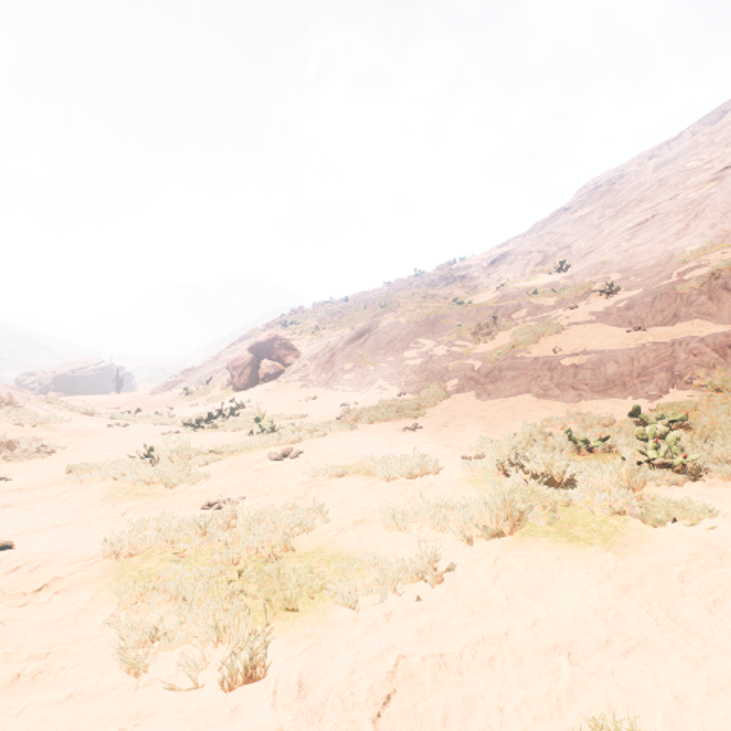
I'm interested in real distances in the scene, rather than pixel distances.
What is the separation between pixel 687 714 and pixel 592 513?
2.52m

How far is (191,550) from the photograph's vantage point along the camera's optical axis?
384 cm

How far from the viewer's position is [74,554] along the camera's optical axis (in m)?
4.04

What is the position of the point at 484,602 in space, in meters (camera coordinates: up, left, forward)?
(-1.41, -0.70, 2.88)

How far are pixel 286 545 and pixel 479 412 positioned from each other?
843 centimetres

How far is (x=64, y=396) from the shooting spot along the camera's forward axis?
60342mm

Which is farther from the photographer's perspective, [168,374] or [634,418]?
[168,374]

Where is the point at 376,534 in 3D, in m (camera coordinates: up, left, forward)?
(-1.47, -0.09, 4.17)

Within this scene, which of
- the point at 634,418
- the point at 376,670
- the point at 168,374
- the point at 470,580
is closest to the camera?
the point at 376,670

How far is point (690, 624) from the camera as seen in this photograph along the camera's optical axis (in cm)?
257

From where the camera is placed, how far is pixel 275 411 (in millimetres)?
16836

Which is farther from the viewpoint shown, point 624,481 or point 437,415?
point 437,415

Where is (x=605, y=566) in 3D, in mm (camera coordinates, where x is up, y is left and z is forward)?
(-1354, -1595, 3269)

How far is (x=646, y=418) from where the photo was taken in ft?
26.6

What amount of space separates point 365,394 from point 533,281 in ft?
40.0

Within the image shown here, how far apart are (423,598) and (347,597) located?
48cm

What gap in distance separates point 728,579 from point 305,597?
2.58 meters

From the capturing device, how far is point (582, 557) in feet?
11.3

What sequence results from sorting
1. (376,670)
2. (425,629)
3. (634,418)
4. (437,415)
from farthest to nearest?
(437,415) > (634,418) > (425,629) > (376,670)

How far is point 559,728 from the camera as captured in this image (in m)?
1.87

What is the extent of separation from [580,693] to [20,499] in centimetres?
670

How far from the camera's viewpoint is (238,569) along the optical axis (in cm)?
341

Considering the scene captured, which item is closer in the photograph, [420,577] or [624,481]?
[420,577]
